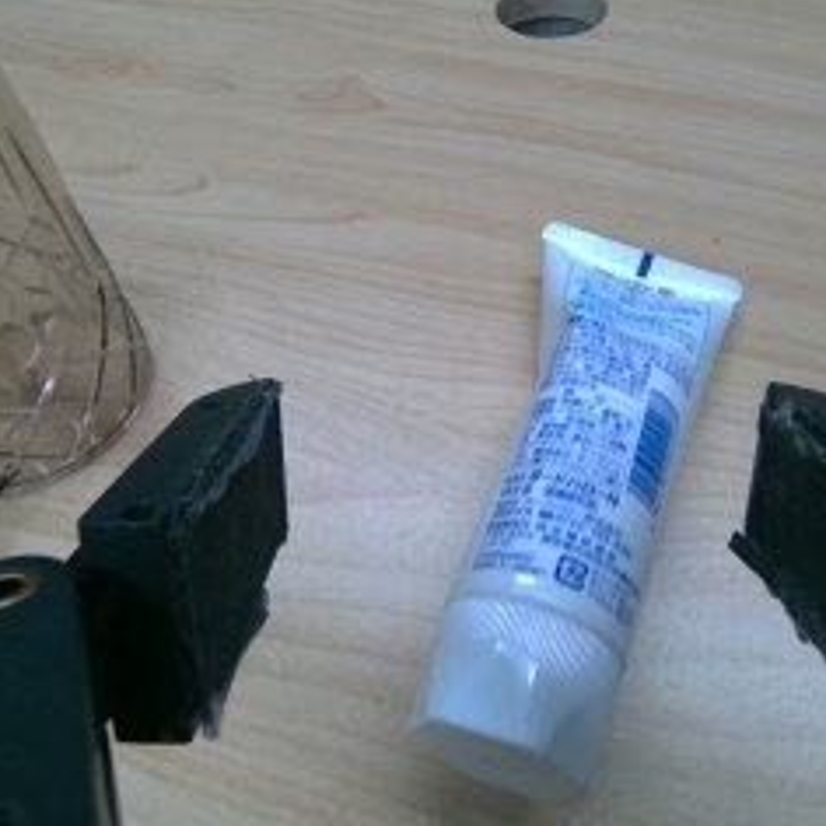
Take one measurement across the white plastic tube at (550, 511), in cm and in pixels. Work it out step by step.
True size ≈ 3.7 cm
Edges: (493, 494), (657, 544)
Size in pixels = √((657 - 493)² + (544 - 494)²) = 171 px
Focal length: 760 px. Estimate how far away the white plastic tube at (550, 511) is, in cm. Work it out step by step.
Depth = focal length × true size / size in pixels = 760 × 3.7 / 171 = 16.4 cm
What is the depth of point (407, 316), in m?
0.24
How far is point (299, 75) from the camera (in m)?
0.32
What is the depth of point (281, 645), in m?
0.18
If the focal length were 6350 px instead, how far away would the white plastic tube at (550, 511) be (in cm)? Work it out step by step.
Depth = focal length × true size / size in pixels = 6350 × 3.7 / 171 = 137.4 cm
